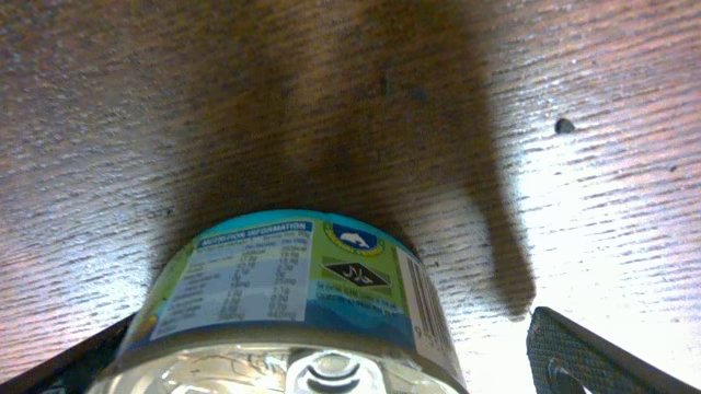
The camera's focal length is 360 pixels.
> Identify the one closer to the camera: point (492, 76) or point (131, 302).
Point (492, 76).
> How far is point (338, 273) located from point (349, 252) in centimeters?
Approximately 0.6 centimetres.
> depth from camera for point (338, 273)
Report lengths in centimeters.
It's about 6.6 centimetres away.
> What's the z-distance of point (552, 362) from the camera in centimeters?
Its depth is about 7.7 centimetres.
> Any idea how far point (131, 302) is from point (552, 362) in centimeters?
Around 10.4 centimetres.
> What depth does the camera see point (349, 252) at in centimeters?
Approximately 7.1 centimetres.
